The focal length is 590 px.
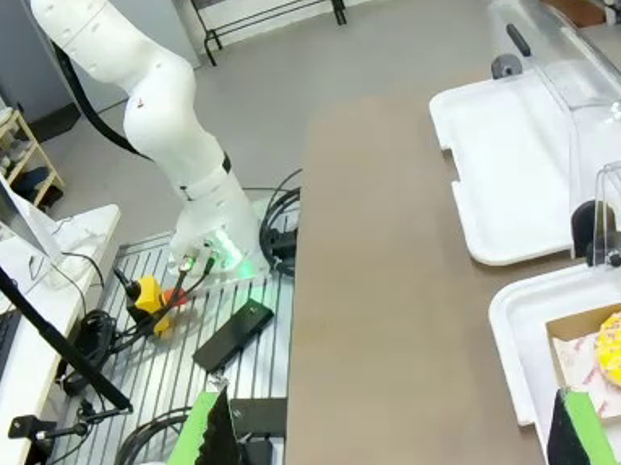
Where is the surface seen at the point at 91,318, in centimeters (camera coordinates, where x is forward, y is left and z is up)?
(110.2, 43.6, -16.8)

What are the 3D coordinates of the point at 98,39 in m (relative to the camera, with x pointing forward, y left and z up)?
(0.878, 0.349, 0.311)

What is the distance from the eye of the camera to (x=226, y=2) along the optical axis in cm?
417.7

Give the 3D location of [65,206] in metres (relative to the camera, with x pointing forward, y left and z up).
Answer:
(3.350, 1.487, 0.158)

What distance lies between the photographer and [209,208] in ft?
3.455

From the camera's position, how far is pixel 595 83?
66.1 centimetres

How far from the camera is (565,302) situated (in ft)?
2.001

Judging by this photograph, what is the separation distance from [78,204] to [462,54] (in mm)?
2358

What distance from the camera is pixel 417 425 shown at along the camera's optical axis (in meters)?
0.586

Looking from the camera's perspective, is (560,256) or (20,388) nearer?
(560,256)

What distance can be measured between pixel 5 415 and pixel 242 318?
0.474 m

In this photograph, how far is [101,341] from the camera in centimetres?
104.5

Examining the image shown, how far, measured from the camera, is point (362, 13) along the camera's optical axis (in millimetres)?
4032

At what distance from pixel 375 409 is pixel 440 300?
16.4cm

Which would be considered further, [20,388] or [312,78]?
[312,78]

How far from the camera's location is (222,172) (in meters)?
1.046

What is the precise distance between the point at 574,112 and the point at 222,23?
4.108 m

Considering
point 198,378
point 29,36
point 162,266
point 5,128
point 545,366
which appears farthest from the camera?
point 29,36

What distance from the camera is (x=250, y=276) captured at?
3.562 ft

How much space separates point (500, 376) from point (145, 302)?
676 millimetres

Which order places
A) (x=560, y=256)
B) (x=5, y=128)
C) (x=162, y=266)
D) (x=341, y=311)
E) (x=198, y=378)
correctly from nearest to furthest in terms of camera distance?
1. (x=560, y=256)
2. (x=341, y=311)
3. (x=198, y=378)
4. (x=162, y=266)
5. (x=5, y=128)

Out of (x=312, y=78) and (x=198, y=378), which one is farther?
(x=312, y=78)

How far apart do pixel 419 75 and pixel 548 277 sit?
257.4cm
